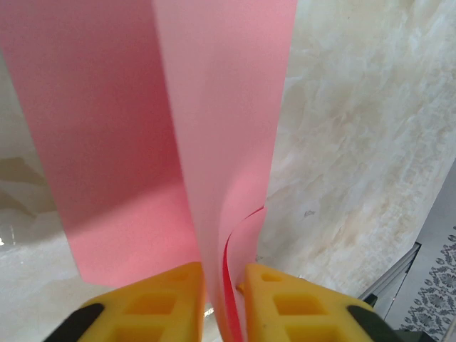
fingertip plane to the creased pink-red paper sheet located at (110, 96) ... 0.018 m
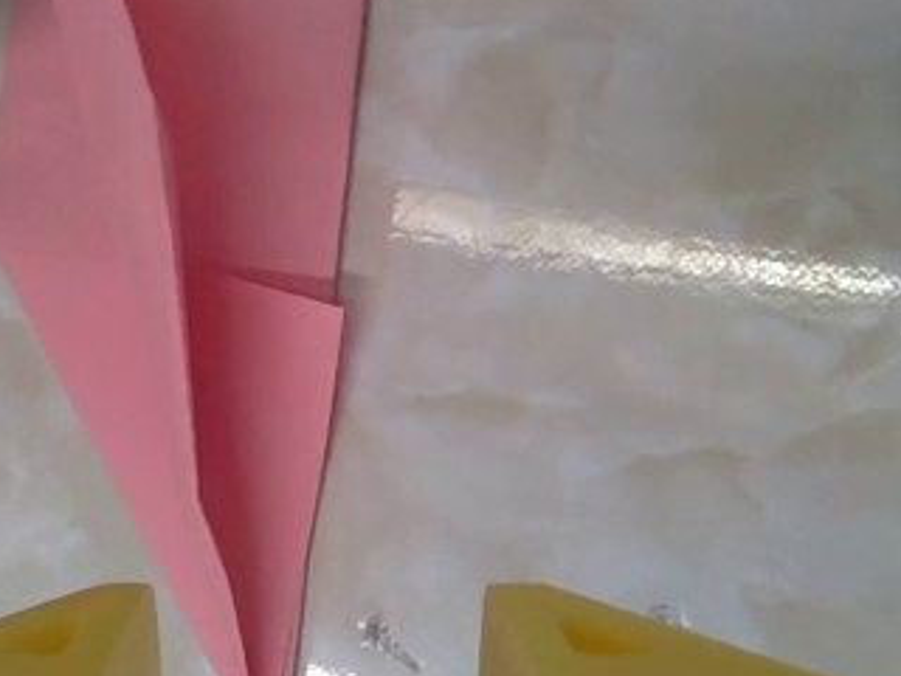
fingertip plane to the paper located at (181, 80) ... 0.150 m
